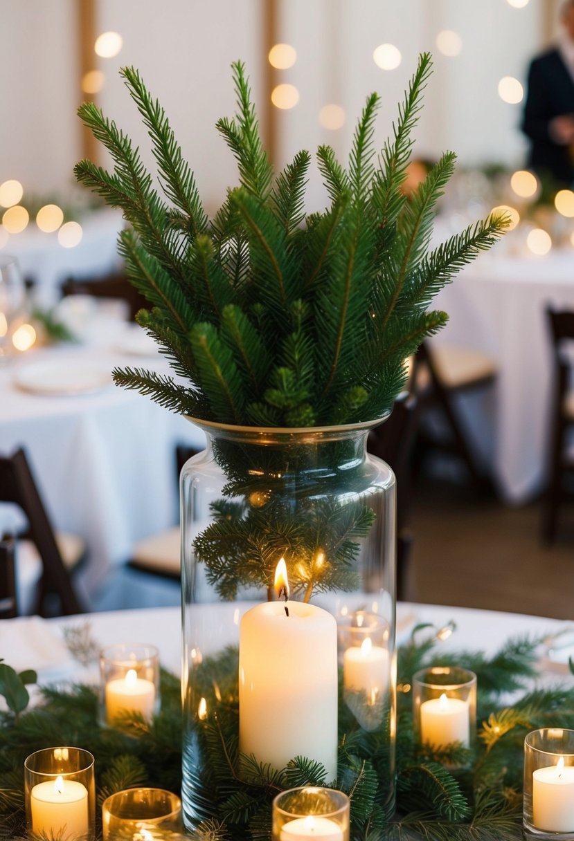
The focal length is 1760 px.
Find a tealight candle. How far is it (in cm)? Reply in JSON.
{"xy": [129, 681], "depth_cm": 170.6}
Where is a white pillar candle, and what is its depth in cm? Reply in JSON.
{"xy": [288, 684], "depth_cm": 142.6}
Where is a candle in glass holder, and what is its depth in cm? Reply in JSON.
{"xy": [444, 721], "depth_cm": 159.4}
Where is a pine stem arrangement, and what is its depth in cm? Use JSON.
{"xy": [281, 269], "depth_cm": 138.9}
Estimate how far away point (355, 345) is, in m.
1.399
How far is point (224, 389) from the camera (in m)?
1.367
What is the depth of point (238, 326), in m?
1.354
